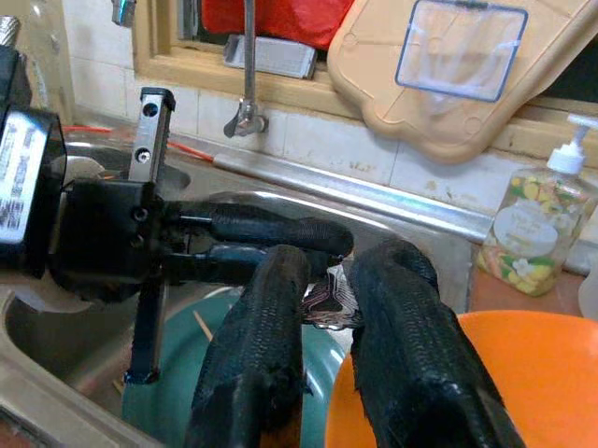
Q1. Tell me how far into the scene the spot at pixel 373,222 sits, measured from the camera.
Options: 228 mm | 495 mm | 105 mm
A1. 495 mm

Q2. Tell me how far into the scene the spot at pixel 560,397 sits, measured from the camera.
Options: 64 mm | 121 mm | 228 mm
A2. 228 mm

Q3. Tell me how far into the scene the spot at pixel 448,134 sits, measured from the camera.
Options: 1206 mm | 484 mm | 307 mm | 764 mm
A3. 484 mm

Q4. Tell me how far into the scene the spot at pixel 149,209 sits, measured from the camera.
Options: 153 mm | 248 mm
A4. 153 mm

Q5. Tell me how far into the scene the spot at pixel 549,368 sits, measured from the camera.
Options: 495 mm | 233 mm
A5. 233 mm

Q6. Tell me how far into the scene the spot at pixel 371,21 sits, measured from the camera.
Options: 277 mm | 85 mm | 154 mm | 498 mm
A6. 498 mm

